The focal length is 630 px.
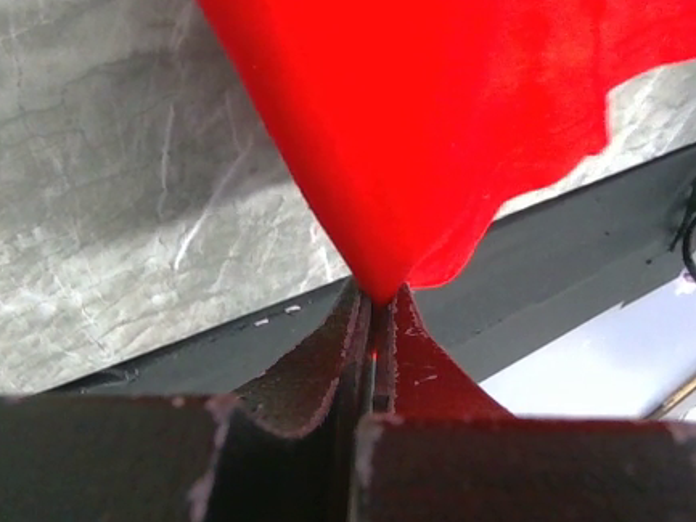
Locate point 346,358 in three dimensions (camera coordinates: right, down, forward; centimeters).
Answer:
(0.0, 1.4, 9.6)

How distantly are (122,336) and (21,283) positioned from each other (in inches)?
1.39

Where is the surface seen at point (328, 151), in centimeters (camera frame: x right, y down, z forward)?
(-0.5, -2.8, 15.9)

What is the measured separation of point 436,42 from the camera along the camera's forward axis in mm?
161

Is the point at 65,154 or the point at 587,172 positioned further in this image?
the point at 587,172

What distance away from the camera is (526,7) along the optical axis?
173 mm

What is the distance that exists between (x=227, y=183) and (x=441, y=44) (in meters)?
0.067

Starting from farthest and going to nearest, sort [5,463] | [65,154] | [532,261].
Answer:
[532,261] → [65,154] → [5,463]

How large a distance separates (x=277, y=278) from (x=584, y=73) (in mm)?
124

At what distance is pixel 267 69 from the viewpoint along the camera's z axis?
143 mm

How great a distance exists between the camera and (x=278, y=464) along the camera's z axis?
0.152ft

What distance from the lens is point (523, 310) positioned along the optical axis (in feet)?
1.011

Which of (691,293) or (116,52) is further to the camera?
(691,293)

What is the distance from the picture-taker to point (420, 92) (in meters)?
0.167

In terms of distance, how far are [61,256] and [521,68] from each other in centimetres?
13.9

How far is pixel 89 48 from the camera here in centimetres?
12.4

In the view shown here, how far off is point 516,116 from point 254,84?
9.7 cm

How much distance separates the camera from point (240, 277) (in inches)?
7.48

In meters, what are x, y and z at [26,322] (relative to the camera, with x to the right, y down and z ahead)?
(-0.077, 0.014, 0.160)

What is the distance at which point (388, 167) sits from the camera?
16.8 cm

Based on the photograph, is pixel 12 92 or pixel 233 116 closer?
pixel 12 92

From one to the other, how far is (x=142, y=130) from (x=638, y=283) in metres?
0.336

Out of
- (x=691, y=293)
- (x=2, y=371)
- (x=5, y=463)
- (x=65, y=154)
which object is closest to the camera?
(x=5, y=463)
